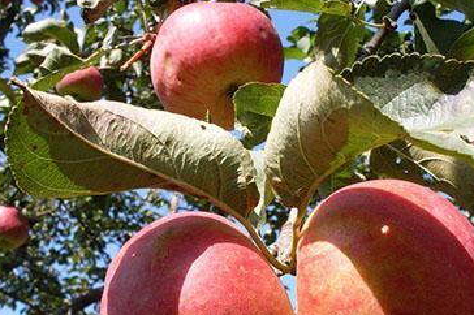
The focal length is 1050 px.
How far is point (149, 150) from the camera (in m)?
0.359
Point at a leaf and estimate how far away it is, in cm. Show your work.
Location: (124, 152)
Edges: (7, 134), (254, 173)
Size in pixels = √((254 - 7)² + (173 - 134)²) = 250 px
Actual size ≈ 8.6 cm
Depth = focal length · actual size / size in pixels = 1050 · 8.6 / 250 = 36.1 cm
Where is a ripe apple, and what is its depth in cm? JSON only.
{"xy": [391, 294], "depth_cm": 34.0}
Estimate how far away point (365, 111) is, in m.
0.321
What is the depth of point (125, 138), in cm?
35.6
